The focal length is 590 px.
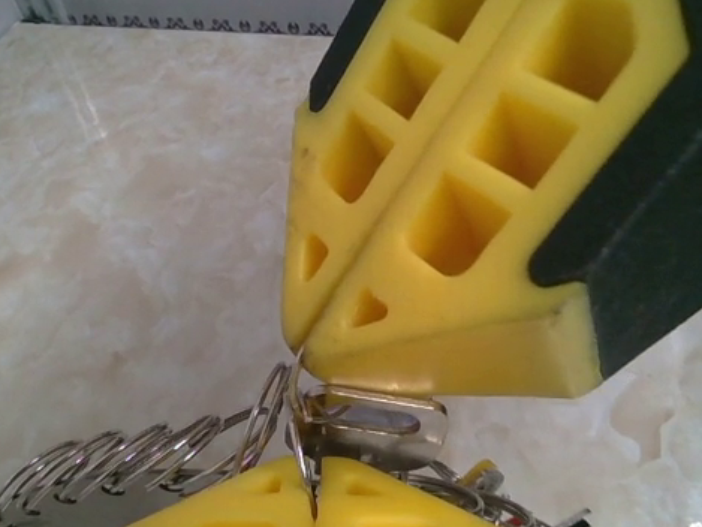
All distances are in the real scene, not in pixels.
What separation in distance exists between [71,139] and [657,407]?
473 mm

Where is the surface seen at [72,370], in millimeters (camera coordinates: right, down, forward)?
(-165, 63, 337)

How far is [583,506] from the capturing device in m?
0.27

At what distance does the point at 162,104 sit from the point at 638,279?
0.51 metres

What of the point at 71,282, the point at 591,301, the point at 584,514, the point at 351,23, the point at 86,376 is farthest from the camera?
the point at 71,282

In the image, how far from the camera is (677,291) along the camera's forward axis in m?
0.08

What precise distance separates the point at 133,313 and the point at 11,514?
0.852ft

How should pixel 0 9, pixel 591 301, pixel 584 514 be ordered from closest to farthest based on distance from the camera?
pixel 591 301
pixel 584 514
pixel 0 9

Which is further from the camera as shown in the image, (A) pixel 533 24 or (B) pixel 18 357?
(B) pixel 18 357

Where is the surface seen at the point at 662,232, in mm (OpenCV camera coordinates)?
(32, -3, 63)

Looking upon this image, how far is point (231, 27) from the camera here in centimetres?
68.1

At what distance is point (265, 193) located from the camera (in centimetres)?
43.0

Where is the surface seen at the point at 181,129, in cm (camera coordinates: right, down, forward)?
(-14.3, -11.3, 49.1)

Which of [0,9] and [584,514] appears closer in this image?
[584,514]

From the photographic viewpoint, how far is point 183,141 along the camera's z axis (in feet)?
1.57

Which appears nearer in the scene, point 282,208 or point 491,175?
point 491,175

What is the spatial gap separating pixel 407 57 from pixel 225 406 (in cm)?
27.0

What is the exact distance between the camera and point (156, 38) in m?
0.60

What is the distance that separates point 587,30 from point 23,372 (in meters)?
0.36

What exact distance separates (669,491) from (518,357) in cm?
25.8

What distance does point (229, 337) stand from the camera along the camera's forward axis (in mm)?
347

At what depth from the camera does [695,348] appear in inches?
12.77

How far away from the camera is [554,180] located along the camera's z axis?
62 millimetres
